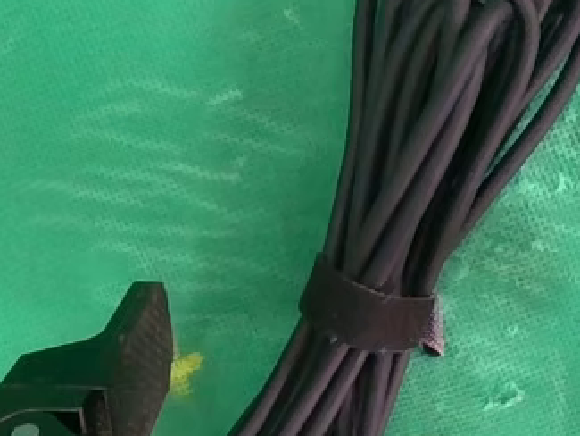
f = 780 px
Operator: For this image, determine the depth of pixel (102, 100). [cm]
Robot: 16.5 cm from the camera.
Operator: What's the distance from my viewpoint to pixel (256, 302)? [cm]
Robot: Pixel (256, 302) sits about 16.9 cm away.
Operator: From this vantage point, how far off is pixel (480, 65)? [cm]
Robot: Roughly 13.5 cm.
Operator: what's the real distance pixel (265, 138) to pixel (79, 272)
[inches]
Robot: Close to 2.0 in.
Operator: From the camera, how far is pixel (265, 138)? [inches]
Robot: That's 6.4 in.
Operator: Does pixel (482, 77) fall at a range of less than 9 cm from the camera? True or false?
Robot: False.
